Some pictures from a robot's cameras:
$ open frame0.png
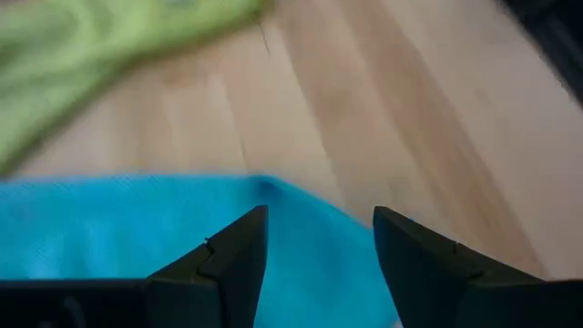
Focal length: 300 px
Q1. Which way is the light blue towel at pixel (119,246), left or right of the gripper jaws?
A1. Left

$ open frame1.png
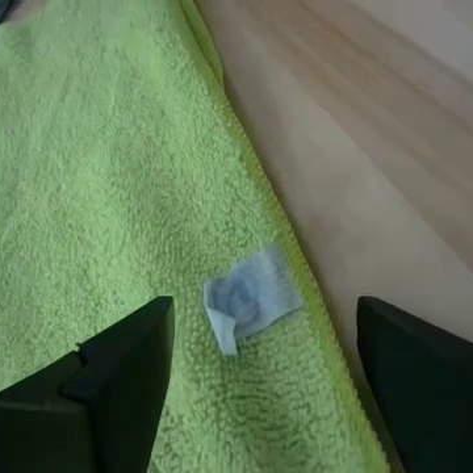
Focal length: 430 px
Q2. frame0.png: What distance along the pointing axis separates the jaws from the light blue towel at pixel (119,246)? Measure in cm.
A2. ~4.2 cm

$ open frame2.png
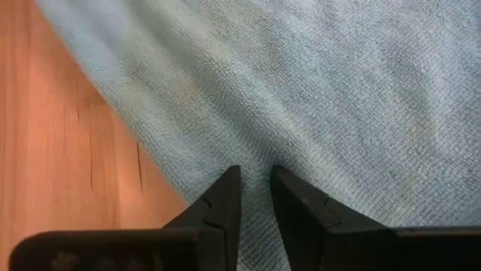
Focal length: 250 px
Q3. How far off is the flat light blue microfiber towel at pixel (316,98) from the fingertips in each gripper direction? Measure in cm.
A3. 2.4 cm right; 3.2 cm up; 1.3 cm forward

